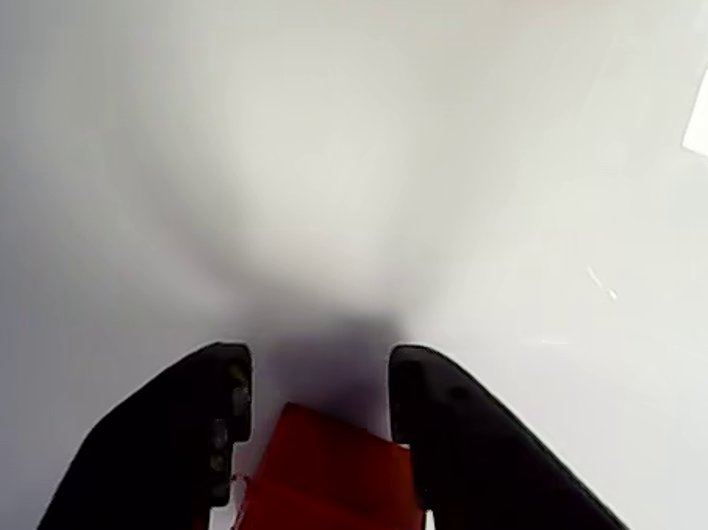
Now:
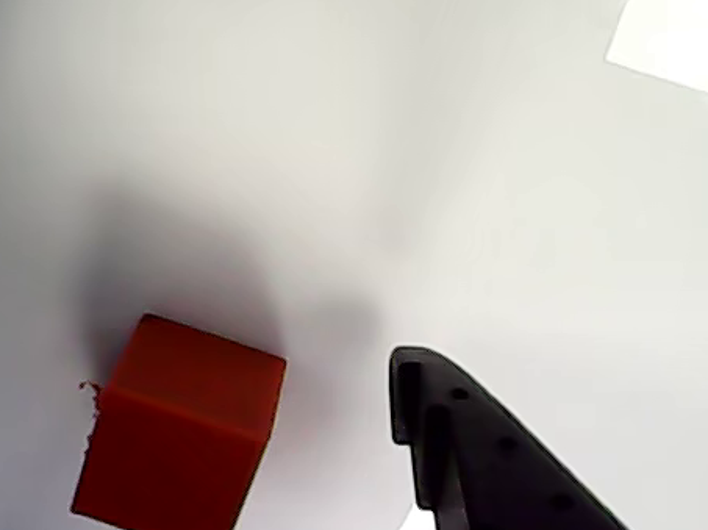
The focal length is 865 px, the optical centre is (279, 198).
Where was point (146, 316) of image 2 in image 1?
[287, 405]
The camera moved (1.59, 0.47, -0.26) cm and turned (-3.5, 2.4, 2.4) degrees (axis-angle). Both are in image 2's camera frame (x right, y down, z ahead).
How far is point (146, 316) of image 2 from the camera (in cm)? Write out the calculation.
In image 1: (287, 405)
Lens distortion: small
Corrected for the turn = (287, 405) rotated by (3.5, -2.4, -2.4) degrees = (258, 350)
Disparity in x = 258 - 146 = 112 px
Pixels from centre = 258 - 279 = -21 px
Depth = (focal length · move right - pixels from centre · move ahead) / disparity = (865 · 1.59 - (-21) · (-0.26)) / 112 = (1375.35 - 5.46) / 112 = 1369.89 / 112 = 12.2 cm
